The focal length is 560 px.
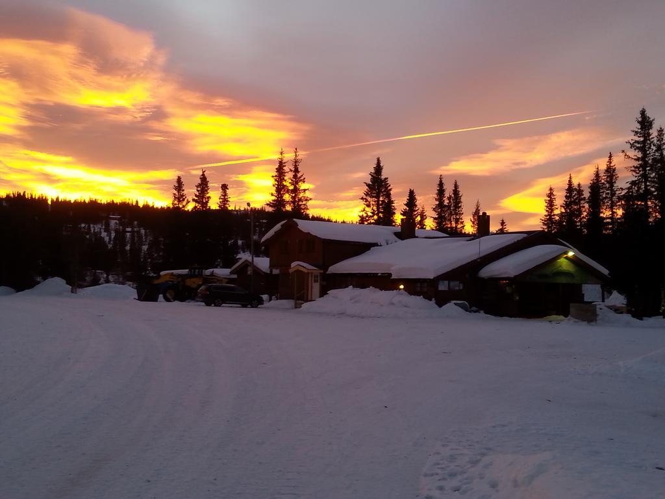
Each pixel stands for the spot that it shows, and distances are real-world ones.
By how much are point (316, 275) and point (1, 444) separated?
41.0m

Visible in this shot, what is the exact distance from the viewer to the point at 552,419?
9148 millimetres

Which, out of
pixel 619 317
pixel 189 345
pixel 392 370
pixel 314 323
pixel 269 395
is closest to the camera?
pixel 269 395

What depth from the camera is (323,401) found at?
10.4m

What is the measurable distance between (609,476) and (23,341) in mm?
16579

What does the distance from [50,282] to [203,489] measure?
65.2 metres

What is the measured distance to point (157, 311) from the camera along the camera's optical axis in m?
32.1

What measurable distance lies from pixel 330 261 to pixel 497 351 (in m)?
30.2

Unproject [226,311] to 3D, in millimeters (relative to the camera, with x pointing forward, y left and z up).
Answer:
(34781, 6613, -3886)

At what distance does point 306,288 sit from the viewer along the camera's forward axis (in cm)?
4844

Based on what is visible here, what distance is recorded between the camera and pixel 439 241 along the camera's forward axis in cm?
4966

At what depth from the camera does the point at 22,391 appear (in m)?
10.4

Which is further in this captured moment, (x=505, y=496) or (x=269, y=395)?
(x=269, y=395)

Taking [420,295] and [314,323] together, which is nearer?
[314,323]

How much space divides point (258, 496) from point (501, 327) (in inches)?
916

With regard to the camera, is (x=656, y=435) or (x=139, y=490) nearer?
(x=139, y=490)

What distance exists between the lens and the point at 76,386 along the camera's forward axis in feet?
35.8

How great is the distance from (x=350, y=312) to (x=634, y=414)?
27.3 meters

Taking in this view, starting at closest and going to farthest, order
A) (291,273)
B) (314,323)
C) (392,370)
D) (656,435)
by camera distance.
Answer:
1. (656,435)
2. (392,370)
3. (314,323)
4. (291,273)

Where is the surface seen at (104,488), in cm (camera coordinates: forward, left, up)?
(592, 243, -255)

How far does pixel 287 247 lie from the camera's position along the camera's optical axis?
51969 mm

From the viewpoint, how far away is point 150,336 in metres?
19.3

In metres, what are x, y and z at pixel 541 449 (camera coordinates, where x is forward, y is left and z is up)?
(7.02, -2.65, -2.53)
